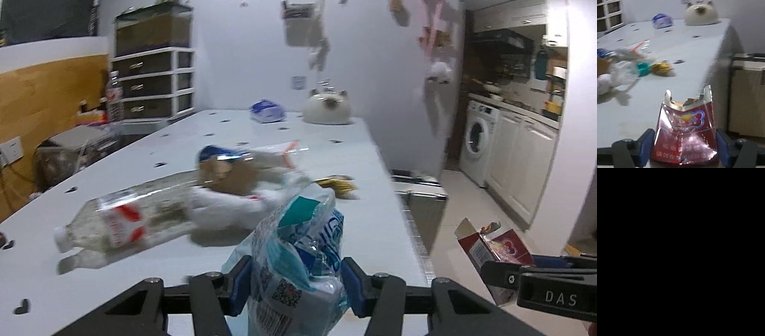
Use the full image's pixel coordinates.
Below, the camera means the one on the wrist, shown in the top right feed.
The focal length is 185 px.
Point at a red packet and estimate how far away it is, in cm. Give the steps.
Position in the image: (686, 133)
Edges: (656, 129), (713, 124)
Span in the image = √((713 - 656)² + (129 - 124)²) = 57 px
Real span ≈ 4.3 cm
Depth = focal length · real span / span in the image = 185 · 4.3 / 57 = 14.0 cm
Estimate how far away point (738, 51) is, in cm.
110.9
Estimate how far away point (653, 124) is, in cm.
29.0
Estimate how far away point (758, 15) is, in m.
0.96
